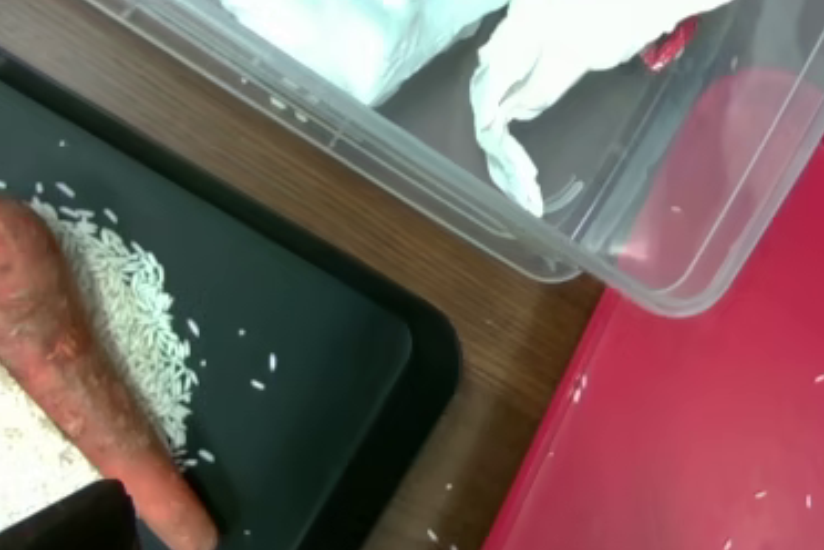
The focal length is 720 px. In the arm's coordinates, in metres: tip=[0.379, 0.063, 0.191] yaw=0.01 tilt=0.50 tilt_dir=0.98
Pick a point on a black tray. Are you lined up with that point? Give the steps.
Black tray: pixel (315, 440)
Spot straight below the gripper: (338, 324)
Offset right in the image ≈ -0.008 m
Offset up in the image ≈ -0.047 m
Image right, in the arm's axes = (cos(yaw), sin(yaw)) = (cos(0.01), sin(0.01)) = (1.000, 0.010)
Image up, in the arm's axes = (-sin(yaw), cos(yaw)) = (-0.010, 1.000)
Move = offset right × image right + offset up × image up = -0.008 × (1.000, 0.010) + (-0.047) × (-0.010, 1.000) = (-0.008, -0.047) m
New position = tip + move = (0.379, 0.063) + (-0.008, -0.047) = (0.371, 0.016) m
Distance to move = √((-0.008)² + (-0.047)²) = 0.048 m
Lined up (within 0.02 m)? 0.048 ≥ 0.02, so no
